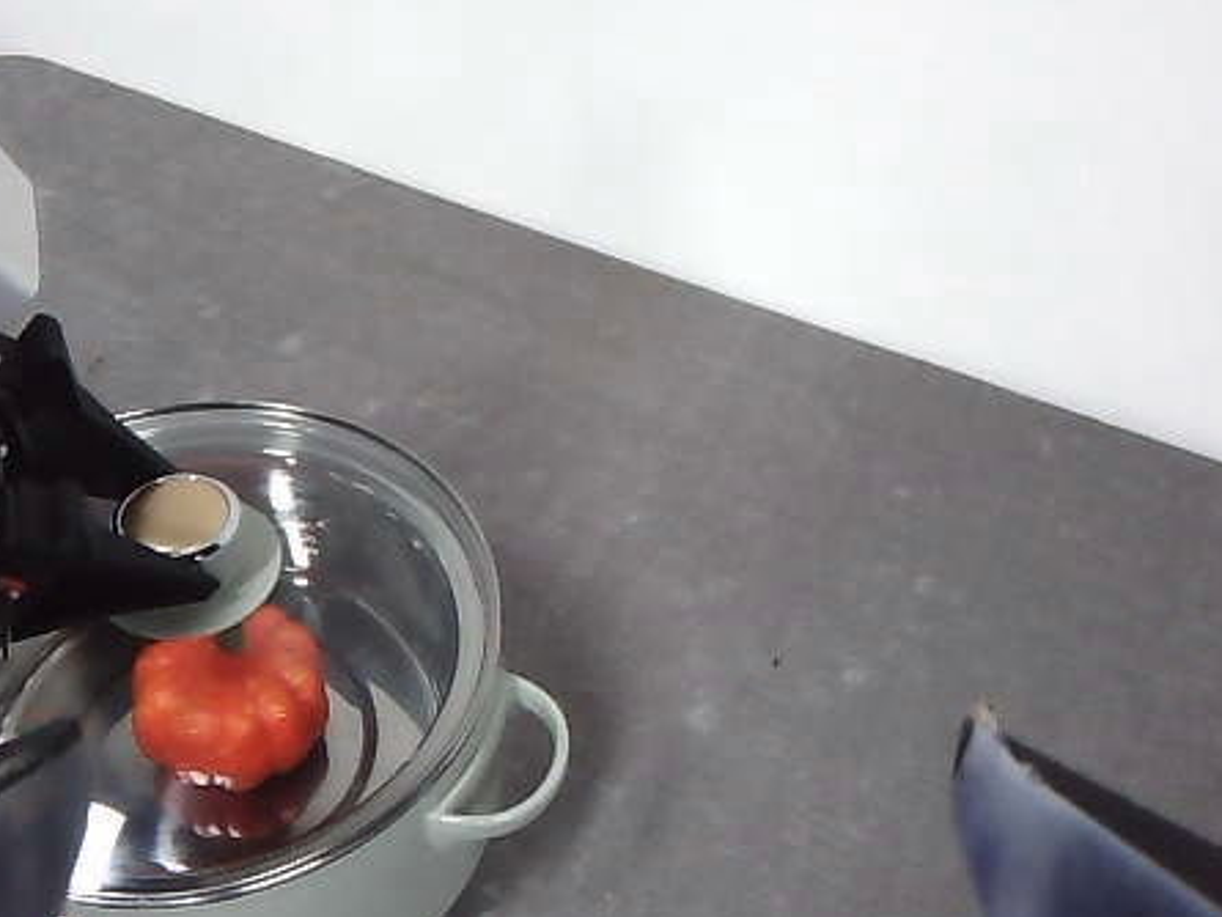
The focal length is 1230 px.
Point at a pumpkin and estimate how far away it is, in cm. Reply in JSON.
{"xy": [234, 701], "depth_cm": 49.3}
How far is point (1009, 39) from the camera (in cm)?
68.5
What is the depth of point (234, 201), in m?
0.910
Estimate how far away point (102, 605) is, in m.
0.429
